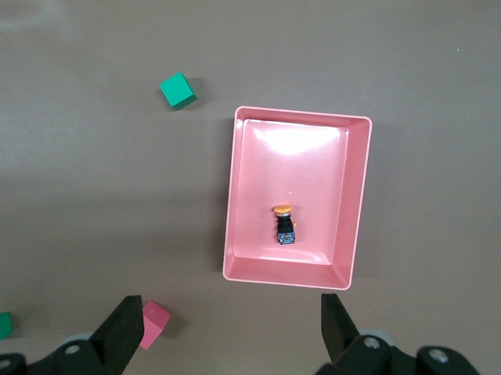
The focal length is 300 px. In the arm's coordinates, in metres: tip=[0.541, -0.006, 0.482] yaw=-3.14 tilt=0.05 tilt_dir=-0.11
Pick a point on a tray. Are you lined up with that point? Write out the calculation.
Tray: pixel (302, 113)
Where the gripper would land: (255, 191)
Error right in the picture ≈ 0.086 m
Error up in the picture ≈ 0.150 m
Picture right, in the arm's axes = (cos(yaw), sin(yaw)) = (cos(-3.14), sin(-3.14)) = (-1.000, -0.002)
Picture up, in the arm's axes = (-sin(yaw), cos(yaw)) = (0.002, -1.000)
Move = error right * picture right + error up * picture up = 0.086 * (-1.000, -0.002) + 0.150 * (0.002, -1.000) = (-0.086, -0.150) m
Target = tip + move = (0.541, -0.006) + (-0.086, -0.150) = (0.455, -0.156) m
Distance to move = sqrt((-0.086)^2 + (-0.150)^2) = 0.173 m
Lined up (within 0.02 m)? 0.173 >= 0.02, so no
